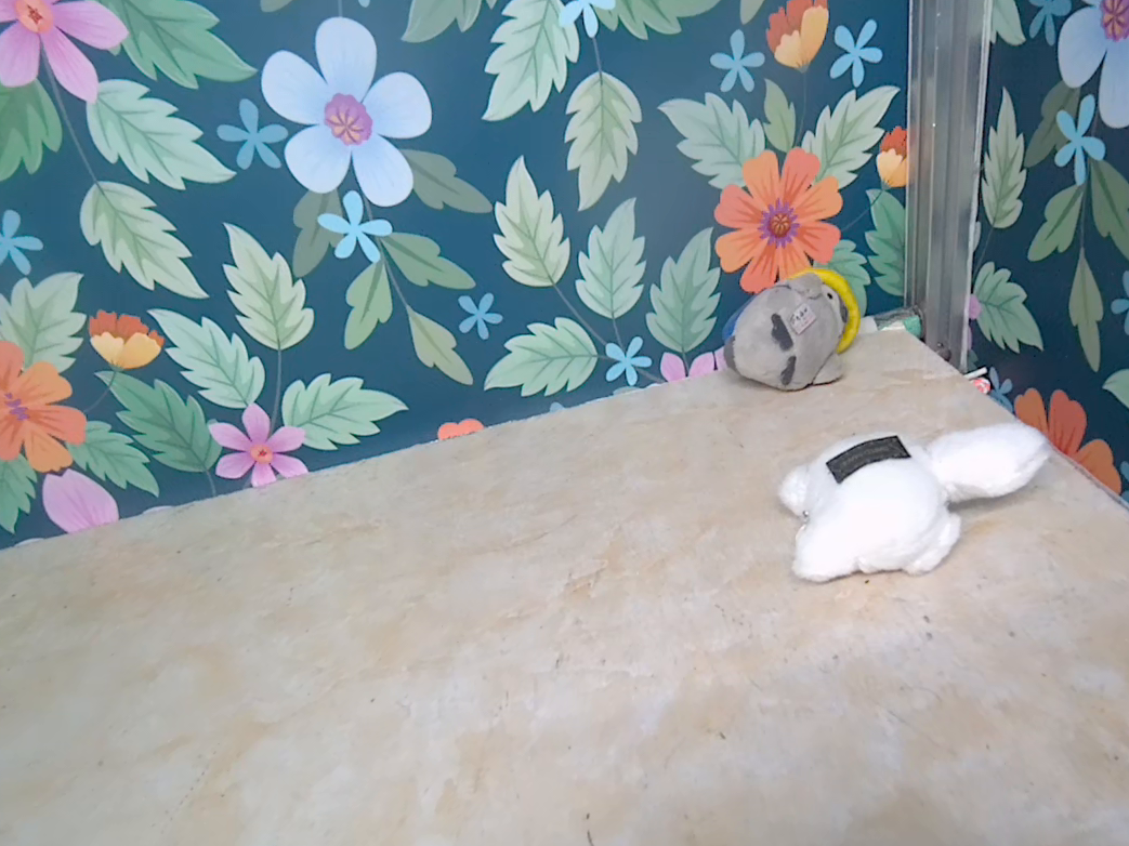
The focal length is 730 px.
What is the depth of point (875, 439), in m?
0.322
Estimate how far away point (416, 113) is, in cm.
41.1
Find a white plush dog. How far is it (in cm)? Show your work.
Location: (871, 497)
Endpoints: (912, 442), (924, 571)
Apparent span = √((924 − 912)² + (571 − 442)²) = 130 px
Real span ≈ 5.2 cm
Depth = focal length × real span / apparent span = 730 × 5.2 / 130 = 29.2 cm
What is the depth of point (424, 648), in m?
0.322
